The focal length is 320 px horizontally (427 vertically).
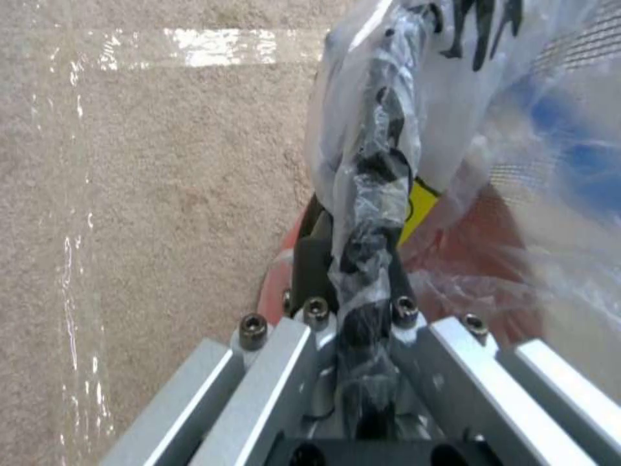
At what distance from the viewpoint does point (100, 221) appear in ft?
1.009

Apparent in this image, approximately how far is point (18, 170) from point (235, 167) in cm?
20.2

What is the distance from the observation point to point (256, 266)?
13.58 inches

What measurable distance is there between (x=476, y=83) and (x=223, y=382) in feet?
0.348

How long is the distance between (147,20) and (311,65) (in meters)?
0.208

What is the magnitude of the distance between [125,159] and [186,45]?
0.444ft

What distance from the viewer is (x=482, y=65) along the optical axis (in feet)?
0.345

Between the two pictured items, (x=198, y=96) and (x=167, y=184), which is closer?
(x=167, y=184)

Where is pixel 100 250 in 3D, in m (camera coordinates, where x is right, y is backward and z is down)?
(-0.201, -0.300, 0.013)

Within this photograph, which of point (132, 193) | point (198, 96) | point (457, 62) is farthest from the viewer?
point (198, 96)

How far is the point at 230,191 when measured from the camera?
0.359 m

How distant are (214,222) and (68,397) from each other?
0.168m

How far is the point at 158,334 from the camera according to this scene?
0.296 metres

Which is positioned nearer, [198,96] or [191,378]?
[191,378]

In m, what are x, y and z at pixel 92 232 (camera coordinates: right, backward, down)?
(-0.210, -0.302, 0.000)

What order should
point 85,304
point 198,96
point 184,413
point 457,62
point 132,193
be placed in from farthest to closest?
point 198,96 → point 132,193 → point 85,304 → point 457,62 → point 184,413

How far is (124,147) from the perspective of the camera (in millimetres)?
335

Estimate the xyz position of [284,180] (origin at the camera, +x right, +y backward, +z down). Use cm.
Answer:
(-3.3, -38.4, -4.6)

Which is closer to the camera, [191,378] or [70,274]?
[191,378]

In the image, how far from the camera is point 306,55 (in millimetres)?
443

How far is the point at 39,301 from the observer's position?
0.273 m

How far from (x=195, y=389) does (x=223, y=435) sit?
0.051 feet

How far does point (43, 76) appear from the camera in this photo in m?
0.328
